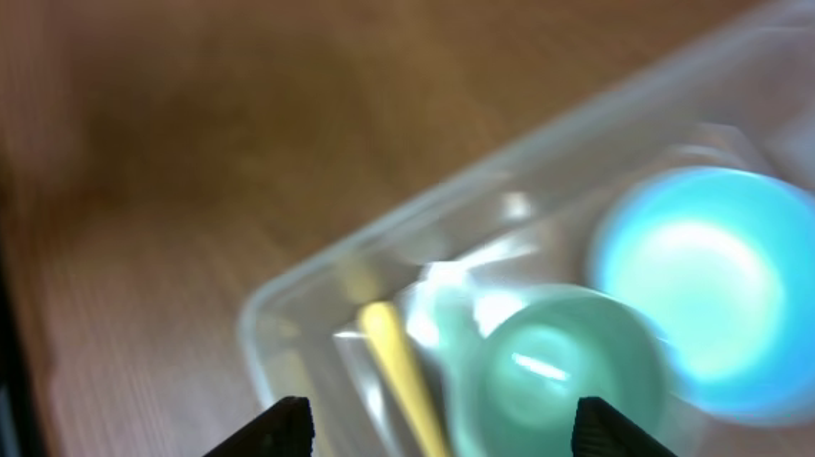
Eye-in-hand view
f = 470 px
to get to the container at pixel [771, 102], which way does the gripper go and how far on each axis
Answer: 0.190m to the right; 0.042m up; 0.204m forward
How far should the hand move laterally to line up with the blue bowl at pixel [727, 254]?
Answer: 0.168m to the right
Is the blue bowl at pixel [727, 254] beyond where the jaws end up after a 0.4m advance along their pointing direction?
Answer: nope
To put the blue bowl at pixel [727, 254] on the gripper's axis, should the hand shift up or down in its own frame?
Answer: down
